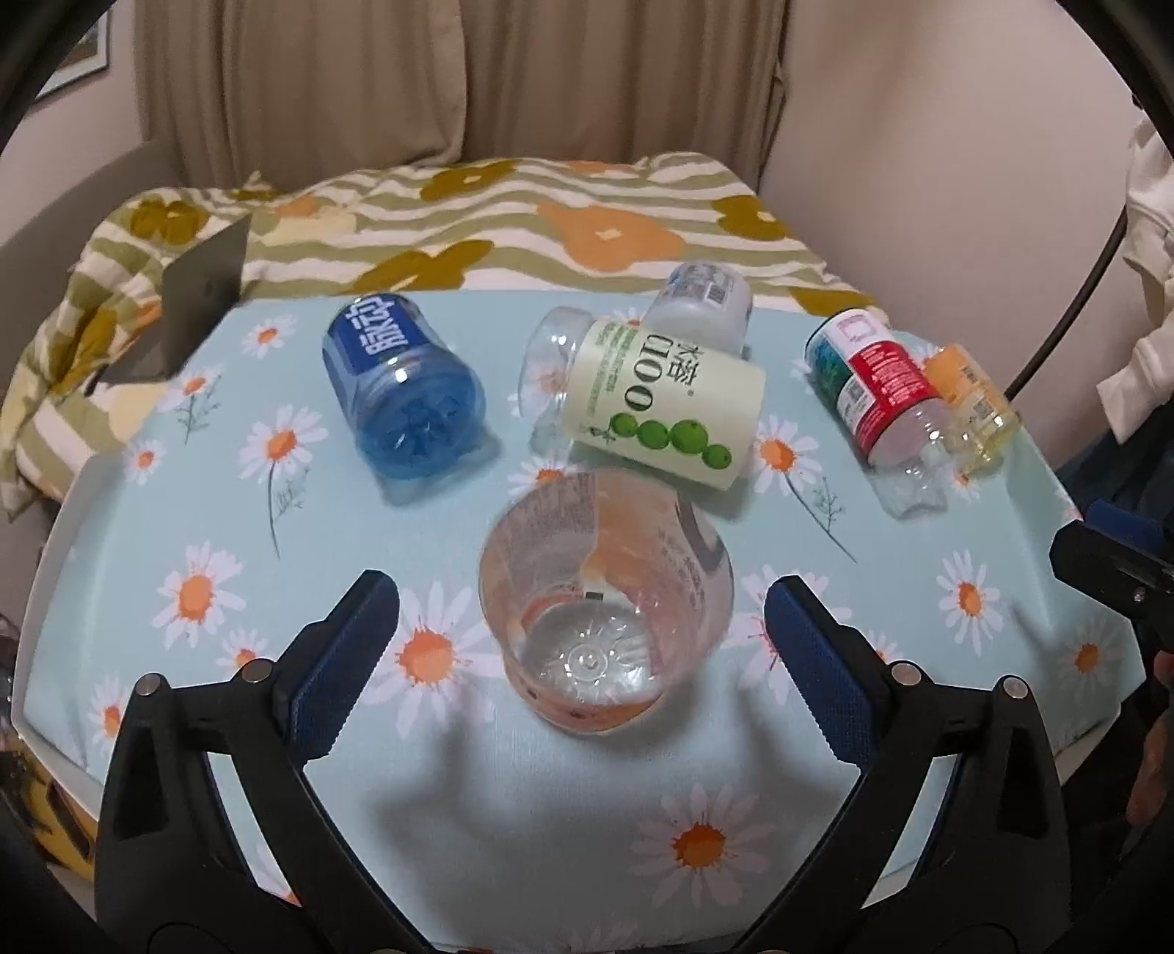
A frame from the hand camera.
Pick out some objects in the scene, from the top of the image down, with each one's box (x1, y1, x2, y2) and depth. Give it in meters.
- floral striped blanket: [0, 153, 873, 517], 0.745 m
- clear plastic bottle: [641, 262, 753, 357], 0.229 m
- blue plastic bottle: [323, 293, 484, 480], 0.184 m
- green white plastic bottle: [519, 307, 765, 489], 0.187 m
- clear plastic bottle: [806, 309, 953, 517], 0.209 m

